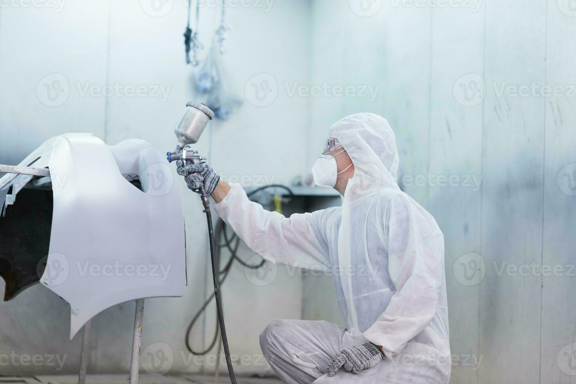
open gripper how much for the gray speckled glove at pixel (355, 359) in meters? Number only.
0.08
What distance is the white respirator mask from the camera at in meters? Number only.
2.50
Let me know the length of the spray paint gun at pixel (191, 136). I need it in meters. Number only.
0.35
